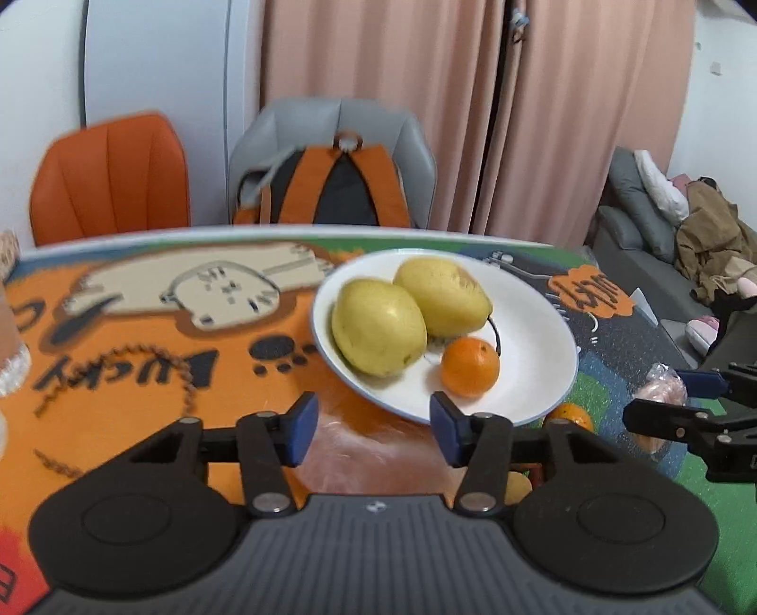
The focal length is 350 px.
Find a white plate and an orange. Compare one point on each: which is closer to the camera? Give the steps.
White plate: pixel (540, 357), depth ≈ 25.8 cm
Orange: pixel (469, 368), depth ≈ 22.1 cm
Depths: 22.1 < 25.8
Closer: orange
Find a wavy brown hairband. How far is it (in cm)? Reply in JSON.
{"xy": [130, 349], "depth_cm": 24.2}
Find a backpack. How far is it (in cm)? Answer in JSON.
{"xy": [324, 184], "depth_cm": 66.0}
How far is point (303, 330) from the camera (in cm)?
28.9
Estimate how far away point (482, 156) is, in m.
1.421
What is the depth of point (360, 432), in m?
0.214
